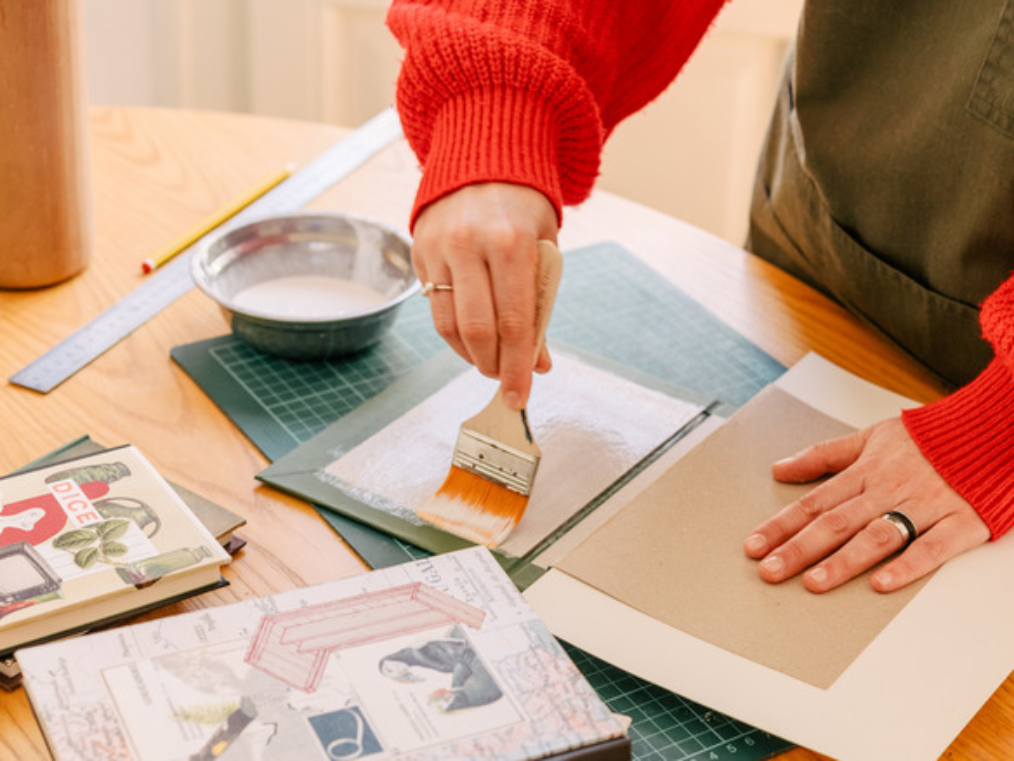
What's the length of the vector from the paper sheet @ (x=561, y=426) to the paintbrush @ (x=495, y=449)?
=> 0.1 metres
Is the paper sheet @ (x=561, y=426) or the metal mixing bowl the larger object?
=> The paper sheet
which one closer to camera, the metal mixing bowl or the paintbrush?
=> The paintbrush
